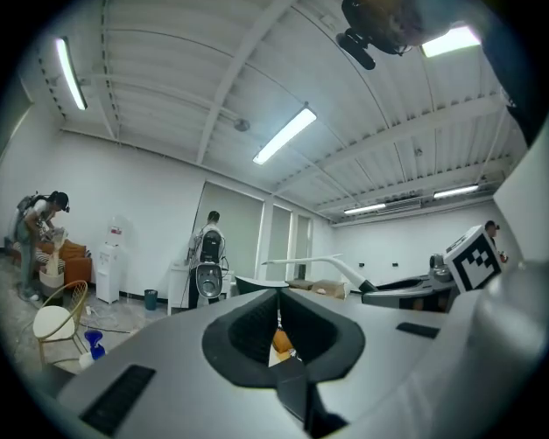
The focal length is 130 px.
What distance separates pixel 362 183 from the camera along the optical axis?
265.6cm

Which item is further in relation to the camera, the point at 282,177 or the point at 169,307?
the point at 282,177

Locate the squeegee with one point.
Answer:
(313, 261)

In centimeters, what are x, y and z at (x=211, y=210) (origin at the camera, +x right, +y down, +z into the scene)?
(-133.6, -19.7, 264.0)

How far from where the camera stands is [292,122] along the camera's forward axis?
1.26 meters

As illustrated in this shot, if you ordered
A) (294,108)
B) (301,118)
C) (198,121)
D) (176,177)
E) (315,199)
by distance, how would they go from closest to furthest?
(301,118), (294,108), (198,121), (176,177), (315,199)

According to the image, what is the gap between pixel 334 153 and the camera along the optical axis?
200.4 centimetres

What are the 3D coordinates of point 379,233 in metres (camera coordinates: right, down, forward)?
(3.451, 0.470, 3.655)

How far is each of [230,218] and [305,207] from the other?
219.6 centimetres

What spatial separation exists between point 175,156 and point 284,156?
2.10 m

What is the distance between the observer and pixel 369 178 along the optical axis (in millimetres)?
2446

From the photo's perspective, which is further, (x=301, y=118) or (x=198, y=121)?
(x=198, y=121)

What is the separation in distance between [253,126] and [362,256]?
4.76 meters

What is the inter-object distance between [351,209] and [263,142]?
2870mm

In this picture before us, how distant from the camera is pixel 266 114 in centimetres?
147.1

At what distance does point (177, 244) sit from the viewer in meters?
2.10

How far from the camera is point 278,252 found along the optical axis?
3.49m

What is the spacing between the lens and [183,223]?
223.7 cm
